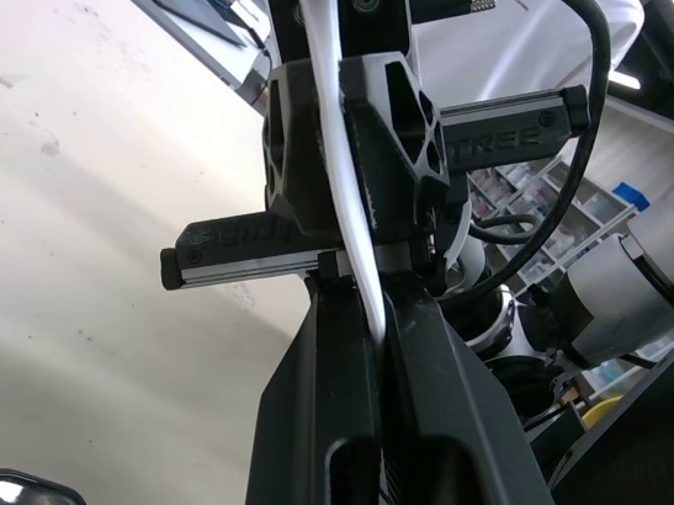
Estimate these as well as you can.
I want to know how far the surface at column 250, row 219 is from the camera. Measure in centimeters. 13.0
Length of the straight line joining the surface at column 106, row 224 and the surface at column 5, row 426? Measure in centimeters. 13.3
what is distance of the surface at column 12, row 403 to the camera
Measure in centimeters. 16.1
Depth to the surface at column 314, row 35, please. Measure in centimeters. 6.5
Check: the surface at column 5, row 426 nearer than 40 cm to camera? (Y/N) Y
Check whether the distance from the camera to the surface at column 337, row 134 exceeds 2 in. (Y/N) Y
